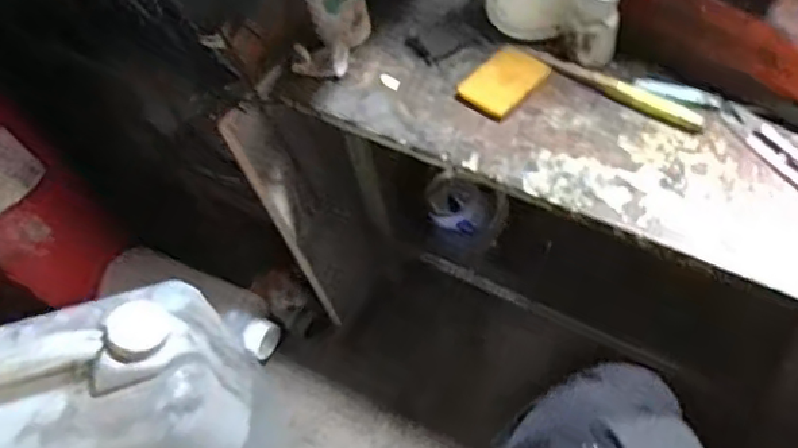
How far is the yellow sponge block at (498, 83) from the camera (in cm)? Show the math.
Opposite edges: (474, 109), (532, 54)
Real span ≈ 6.8 cm
Span in pixels = √((532 - 474)² + (109 - 54)²) = 80 px
Focal length ≈ 750 px
Distance = focal length × real span / span in pixels = 750 × 6.8 / 80 = 63.8 cm
